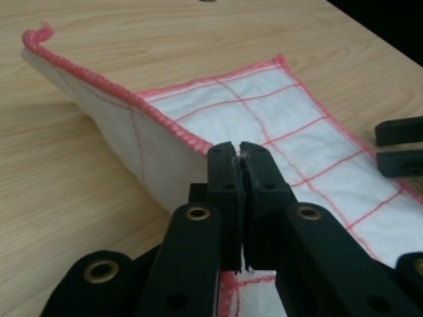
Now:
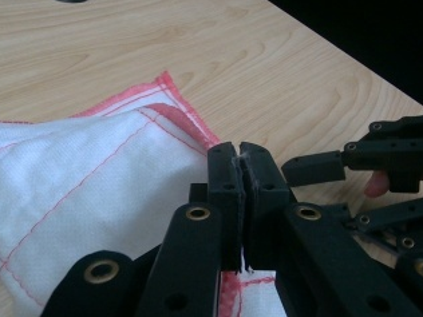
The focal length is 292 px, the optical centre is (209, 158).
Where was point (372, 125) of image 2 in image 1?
out of view
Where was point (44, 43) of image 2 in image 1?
[193, 26]
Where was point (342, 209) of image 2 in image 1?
out of view
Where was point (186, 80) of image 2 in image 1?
[294, 65]
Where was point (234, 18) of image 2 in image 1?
[324, 26]
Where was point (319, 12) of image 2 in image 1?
[392, 31]
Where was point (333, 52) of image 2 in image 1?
[407, 62]
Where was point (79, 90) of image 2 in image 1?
[221, 59]
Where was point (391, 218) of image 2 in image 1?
out of view
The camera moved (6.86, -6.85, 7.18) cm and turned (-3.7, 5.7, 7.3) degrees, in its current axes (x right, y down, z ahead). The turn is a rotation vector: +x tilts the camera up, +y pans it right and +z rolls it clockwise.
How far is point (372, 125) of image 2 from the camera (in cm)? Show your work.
Match in image 1: out of view, so can't triangulate
Depth by eye ≈ 19.0 cm
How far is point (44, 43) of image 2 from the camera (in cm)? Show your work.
Match in image 1: (193, 26)
Lens distortion: small
Without the rotation = (193, 26) rotated by (3.7, -5.7, -7.3) degrees = (144, 6)
Shift in x = 144 − 44 = 100 px
Pixels from centre = 144 − 209 = -65 px
Depth = (focal length × move right − pixels from centre × move ahead) / shift = (292 × 6.86 − (-65) × 7.18) / 100 = (2003.12 − (-466.7)) / 100 = 2469.82 / 100 = 24.7 cm
